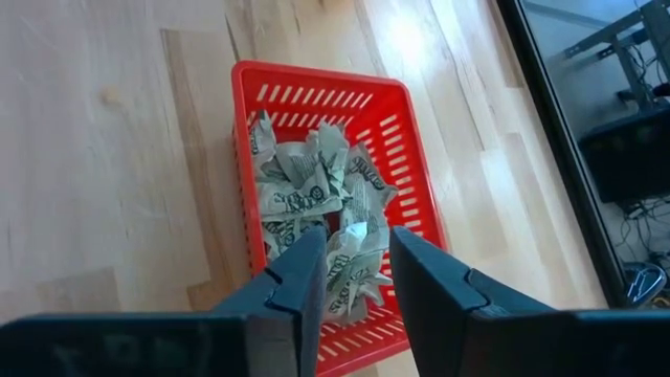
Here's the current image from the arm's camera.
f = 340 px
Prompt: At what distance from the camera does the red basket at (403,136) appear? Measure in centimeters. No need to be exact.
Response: 22 centimeters

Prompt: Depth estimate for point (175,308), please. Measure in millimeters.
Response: 174 millimeters

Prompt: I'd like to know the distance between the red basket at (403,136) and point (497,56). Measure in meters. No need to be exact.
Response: 0.26 meters

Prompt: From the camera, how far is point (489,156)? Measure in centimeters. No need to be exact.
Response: 34 centimeters

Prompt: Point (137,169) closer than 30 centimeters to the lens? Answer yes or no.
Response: yes

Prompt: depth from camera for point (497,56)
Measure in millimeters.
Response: 398 millimeters

